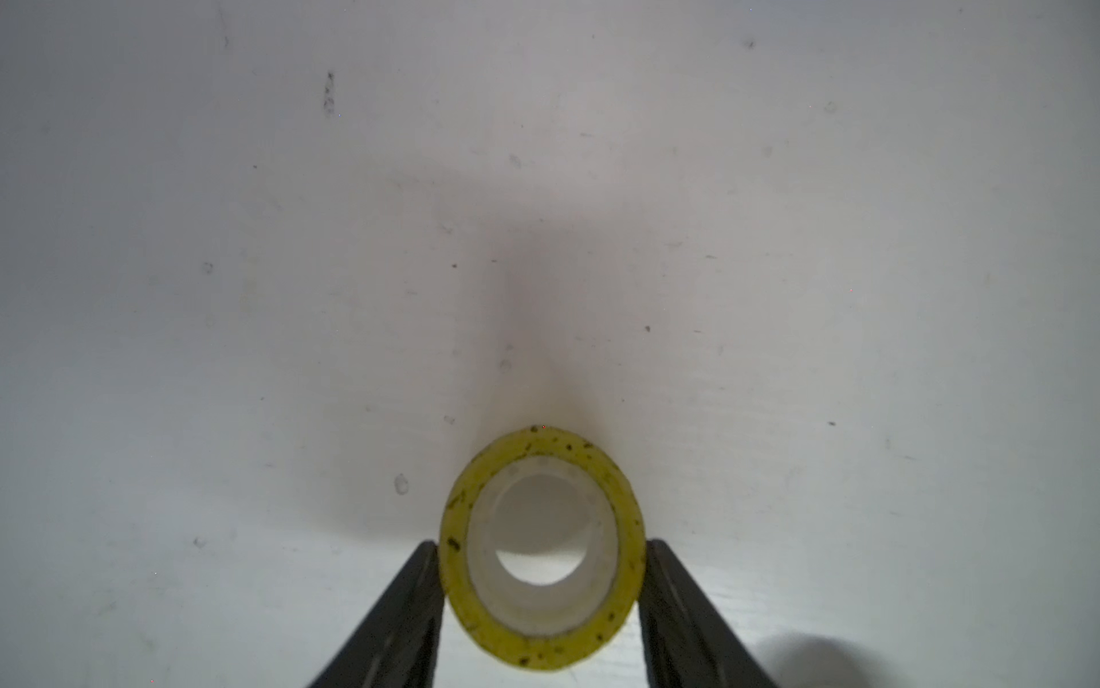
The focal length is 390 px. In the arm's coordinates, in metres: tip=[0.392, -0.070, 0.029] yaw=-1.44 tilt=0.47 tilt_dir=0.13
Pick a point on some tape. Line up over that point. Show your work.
Tape: pixel (540, 626)
Going straight down, the gripper lands at: (544, 521)
Error right in the picture ≈ -0.001 m
Error up in the picture ≈ -0.012 m
Picture right, in the arm's axes = (cos(yaw), sin(yaw)) = (cos(-1.44), sin(-1.44)) = (0.130, -0.991)
Picture up, in the arm's axes = (-sin(yaw), cos(yaw)) = (0.991, 0.130)
Move = error right * picture right + error up * picture up = -0.001 * (0.130, -0.991) + (-0.012) * (0.991, 0.130) = (-0.012, -0.001) m
New position = tip + move = (0.392, -0.070) + (-0.012, -0.001) = (0.380, -0.071) m
Length of the move = sqrt((-0.012)^2 + (-0.001)^2) = 0.012 m
Lined up before the move (within 0.02 m)? 0.012 < 0.02, so yes
